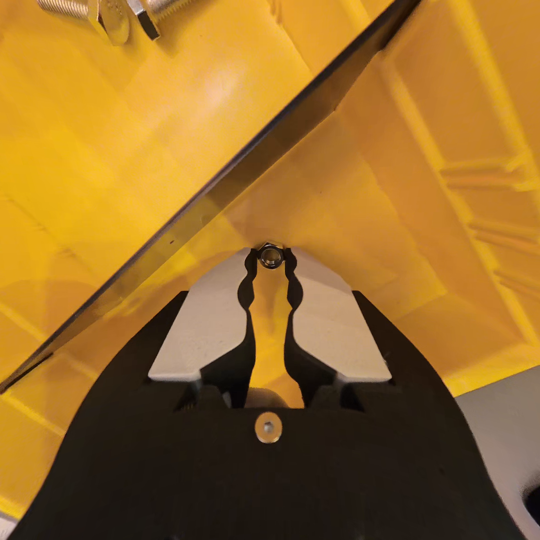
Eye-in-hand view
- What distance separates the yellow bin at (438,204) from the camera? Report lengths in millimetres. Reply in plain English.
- The camera sees the yellow bin at (438,204) at a depth of 93 mm.
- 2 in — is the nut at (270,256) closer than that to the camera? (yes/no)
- No
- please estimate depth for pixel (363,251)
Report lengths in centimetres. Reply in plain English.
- From the lens, pixel (363,251) is about 14.1 cm away.
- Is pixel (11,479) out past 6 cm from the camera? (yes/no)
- Yes
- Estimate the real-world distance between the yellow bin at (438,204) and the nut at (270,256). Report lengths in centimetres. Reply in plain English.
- The distance of the yellow bin at (438,204) from the nut at (270,256) is about 8.5 cm.
